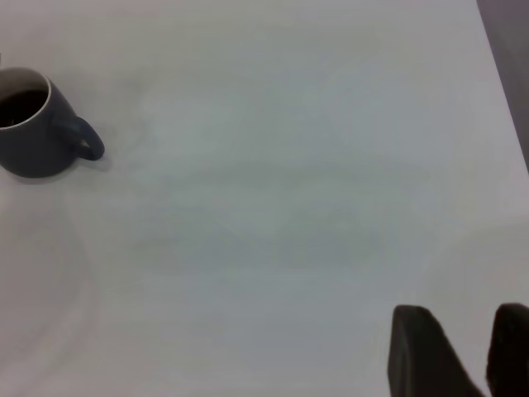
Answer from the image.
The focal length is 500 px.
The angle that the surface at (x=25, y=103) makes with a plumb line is 41 deg.
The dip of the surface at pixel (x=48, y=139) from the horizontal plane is 89 deg.
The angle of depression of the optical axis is 60 deg.
